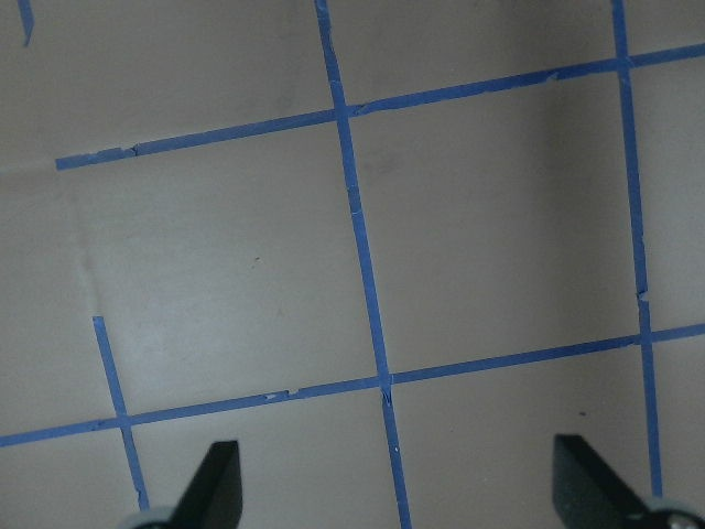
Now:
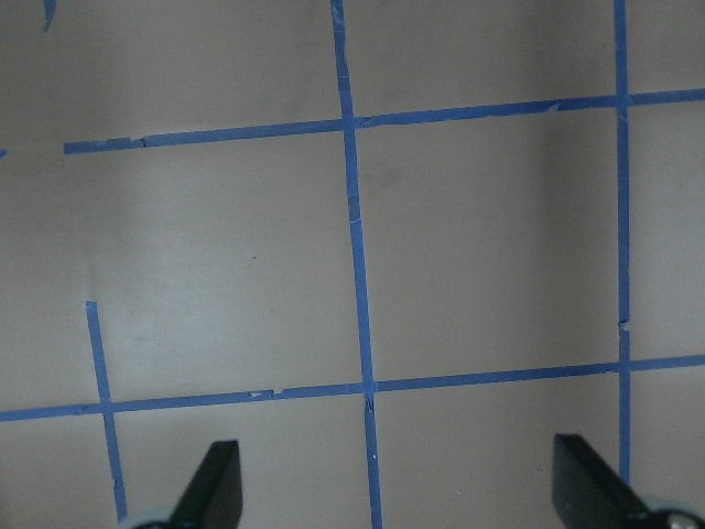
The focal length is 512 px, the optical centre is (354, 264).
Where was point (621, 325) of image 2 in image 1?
[640, 296]
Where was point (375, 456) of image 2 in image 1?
[397, 450]
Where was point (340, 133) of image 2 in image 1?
[334, 124]
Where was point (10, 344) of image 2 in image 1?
[22, 365]
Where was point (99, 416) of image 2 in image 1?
[117, 430]
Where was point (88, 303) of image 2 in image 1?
[95, 318]
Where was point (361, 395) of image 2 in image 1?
[378, 388]
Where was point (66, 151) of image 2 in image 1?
[59, 167]
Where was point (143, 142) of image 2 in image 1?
[135, 151]
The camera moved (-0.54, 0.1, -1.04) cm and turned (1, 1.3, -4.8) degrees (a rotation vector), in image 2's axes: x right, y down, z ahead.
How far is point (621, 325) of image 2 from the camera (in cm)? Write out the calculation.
Match in image 1: (640, 296)
Lens distortion: small
With the camera's turn undone = (640, 296) rotated by (-1, -1.3, 4.8) degrees = (621, 328)
Parallax in y = 328 - 325 = 3 px, too small to triangulate
Estimated depth ≈ 47.0 cm
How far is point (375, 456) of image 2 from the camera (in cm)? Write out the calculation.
Match in image 1: (397, 450)
Lens distortion: small
With the camera's turn undone = (397, 450) rotated by (-1, -1.3, 4.8) degrees = (369, 462)
Parallax in x = 369 - 375 = -6 px, too small to triangulate
Estimated depth ≈ 48.9 cm
